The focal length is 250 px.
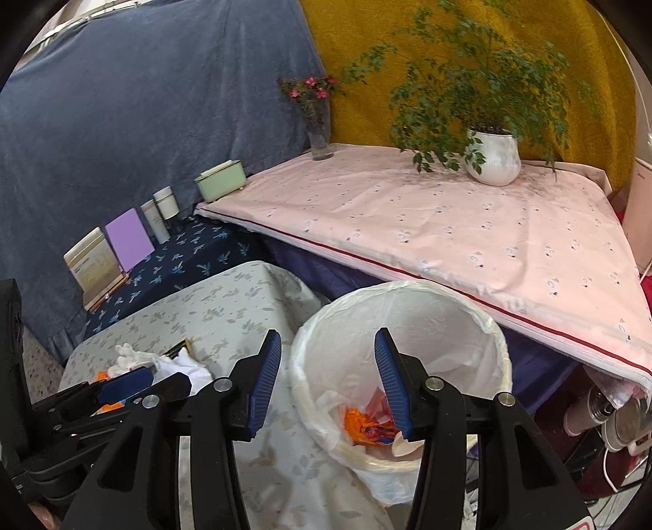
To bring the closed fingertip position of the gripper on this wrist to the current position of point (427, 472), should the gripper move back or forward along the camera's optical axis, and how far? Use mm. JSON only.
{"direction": "back", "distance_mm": 86}

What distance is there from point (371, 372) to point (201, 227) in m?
0.84

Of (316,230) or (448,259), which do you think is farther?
(316,230)

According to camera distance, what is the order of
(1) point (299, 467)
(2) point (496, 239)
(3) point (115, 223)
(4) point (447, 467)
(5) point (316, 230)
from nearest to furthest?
(4) point (447, 467) < (1) point (299, 467) < (2) point (496, 239) < (5) point (316, 230) < (3) point (115, 223)

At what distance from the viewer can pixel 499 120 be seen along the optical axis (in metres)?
0.46

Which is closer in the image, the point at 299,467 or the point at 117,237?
the point at 299,467

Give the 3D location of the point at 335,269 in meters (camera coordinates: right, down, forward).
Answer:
(0.024, -0.013, 0.733)

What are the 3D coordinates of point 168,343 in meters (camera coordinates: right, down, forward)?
(-0.277, 0.121, 0.366)

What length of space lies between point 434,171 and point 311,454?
0.72 metres

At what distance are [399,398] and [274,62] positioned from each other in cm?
128.2

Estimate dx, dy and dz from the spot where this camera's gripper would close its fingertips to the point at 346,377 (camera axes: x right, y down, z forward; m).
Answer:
(0.030, 0.134, 0.261)

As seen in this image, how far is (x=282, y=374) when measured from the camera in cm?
28.2

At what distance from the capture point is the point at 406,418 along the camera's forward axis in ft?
0.22

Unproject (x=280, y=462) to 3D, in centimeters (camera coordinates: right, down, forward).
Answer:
(-4.6, 18.5, 19.5)

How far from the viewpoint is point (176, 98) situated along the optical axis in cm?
69.5

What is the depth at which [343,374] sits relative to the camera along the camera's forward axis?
0.38 m

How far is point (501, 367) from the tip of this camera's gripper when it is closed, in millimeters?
212

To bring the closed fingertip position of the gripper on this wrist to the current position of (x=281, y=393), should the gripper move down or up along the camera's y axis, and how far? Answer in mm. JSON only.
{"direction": "down", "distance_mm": 98}

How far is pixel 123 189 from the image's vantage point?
0.73 meters

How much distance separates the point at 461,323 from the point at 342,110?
1054 millimetres

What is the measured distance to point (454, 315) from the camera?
0.31 meters

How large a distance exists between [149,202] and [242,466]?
3.319 ft

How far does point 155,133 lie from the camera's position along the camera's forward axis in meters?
0.71

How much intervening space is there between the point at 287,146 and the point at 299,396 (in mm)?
1178

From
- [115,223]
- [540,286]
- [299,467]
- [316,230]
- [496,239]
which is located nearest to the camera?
[299,467]

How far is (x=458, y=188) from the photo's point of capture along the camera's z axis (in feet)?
1.71

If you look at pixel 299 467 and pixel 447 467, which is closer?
pixel 447 467
